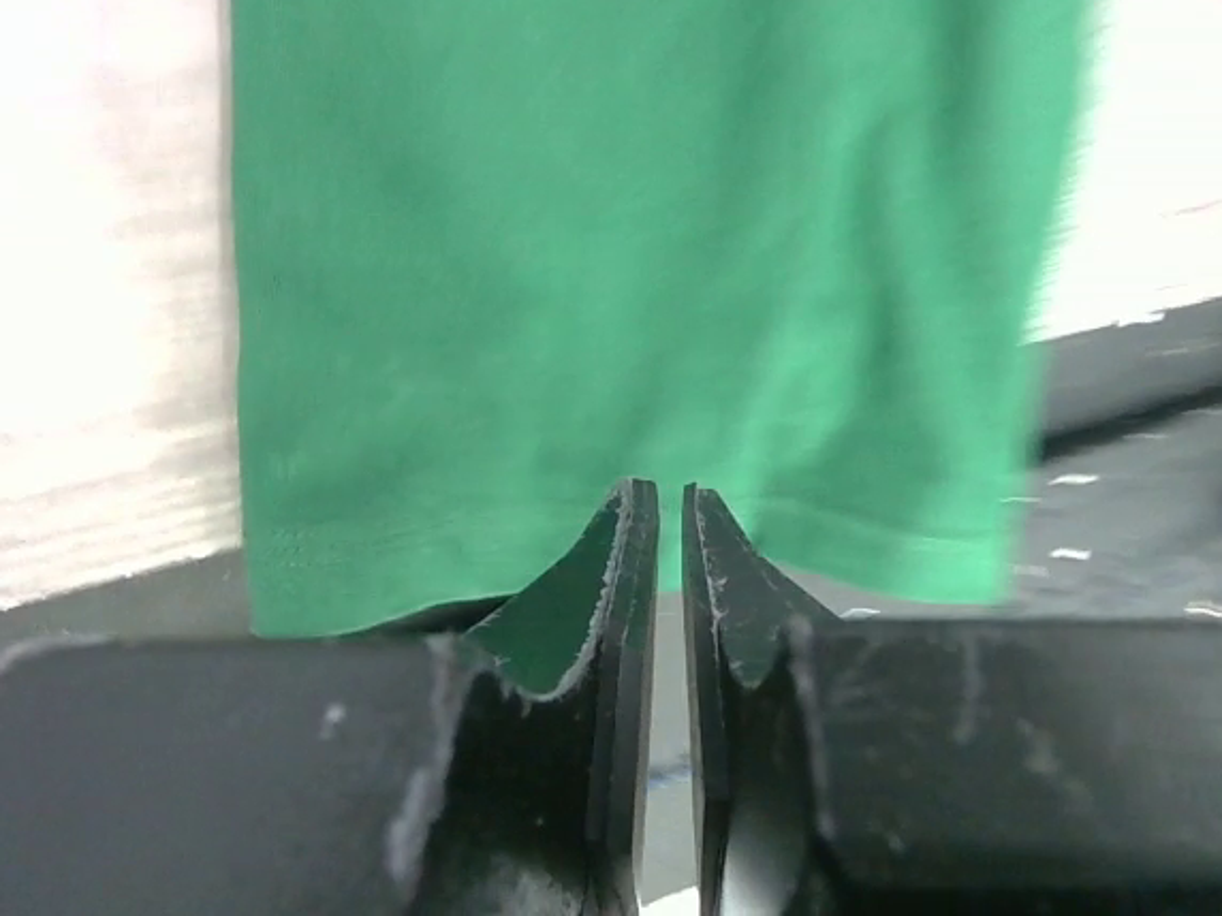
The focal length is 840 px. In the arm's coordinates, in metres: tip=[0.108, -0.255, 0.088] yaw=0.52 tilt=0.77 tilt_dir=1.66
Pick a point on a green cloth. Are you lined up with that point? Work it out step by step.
Green cloth: pixel (663, 184)
Where the gripper would land if lowered straight down: (562, 429)
Offset right in the picture ≈ 0.026 m
Offset up in the picture ≈ 0.061 m
Picture right, in the arm's axes = (cos(yaw), sin(yaw)) = (cos(0.52), sin(0.52)) = (0.868, 0.497)
Picture up, in the arm's axes = (-sin(yaw), cos(yaw)) = (-0.497, 0.868)
Move = offset right × picture right + offset up × picture up = 0.026 × (0.868, 0.497) + 0.061 × (-0.497, 0.868) = (-0.008, 0.066) m
Goal = tip + move = (0.108, -0.255) + (-0.008, 0.066) = (0.100, -0.189) m
Length of the move = √((-0.008)² + 0.066²) = 0.066 m
Lined up (within 0.02 m)? 0.066 ≥ 0.02, so no
